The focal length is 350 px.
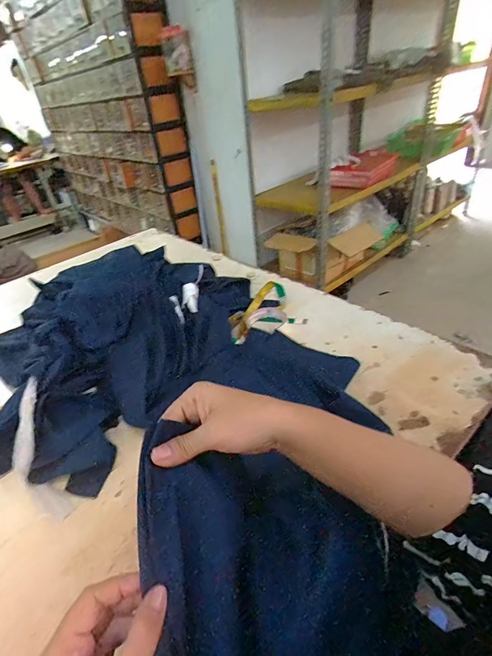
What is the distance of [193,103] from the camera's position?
194.9cm

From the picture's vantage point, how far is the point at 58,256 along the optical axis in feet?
4.908

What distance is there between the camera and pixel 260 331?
0.674 m

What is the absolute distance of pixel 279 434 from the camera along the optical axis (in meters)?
0.281

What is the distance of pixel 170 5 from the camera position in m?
1.741

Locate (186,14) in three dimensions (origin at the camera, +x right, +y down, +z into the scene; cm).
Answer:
(-28.4, -148.4, 169.9)

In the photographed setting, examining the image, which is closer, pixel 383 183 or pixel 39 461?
pixel 39 461

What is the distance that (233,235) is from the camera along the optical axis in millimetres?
2254

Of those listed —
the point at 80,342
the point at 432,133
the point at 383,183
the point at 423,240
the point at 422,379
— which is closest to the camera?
the point at 422,379

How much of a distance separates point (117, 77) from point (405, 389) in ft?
7.626

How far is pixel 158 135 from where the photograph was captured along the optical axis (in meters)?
2.075

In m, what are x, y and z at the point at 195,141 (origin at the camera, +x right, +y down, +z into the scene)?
(-0.295, -1.089, 2.071)

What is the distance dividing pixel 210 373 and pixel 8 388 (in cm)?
41.2

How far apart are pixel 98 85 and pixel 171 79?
626 mm

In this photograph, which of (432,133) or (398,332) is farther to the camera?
(432,133)

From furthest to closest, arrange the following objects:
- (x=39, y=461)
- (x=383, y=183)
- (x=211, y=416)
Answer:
(x=383, y=183) > (x=39, y=461) > (x=211, y=416)

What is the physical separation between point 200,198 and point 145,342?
6.138ft

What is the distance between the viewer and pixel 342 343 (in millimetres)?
643

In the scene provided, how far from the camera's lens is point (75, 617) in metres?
0.211

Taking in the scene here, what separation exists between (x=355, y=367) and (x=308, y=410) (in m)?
0.312

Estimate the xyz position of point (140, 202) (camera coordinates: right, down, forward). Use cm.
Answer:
(-77.3, -91.0, 256.4)

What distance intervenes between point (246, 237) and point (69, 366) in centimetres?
173.7

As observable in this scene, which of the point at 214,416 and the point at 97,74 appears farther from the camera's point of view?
the point at 97,74
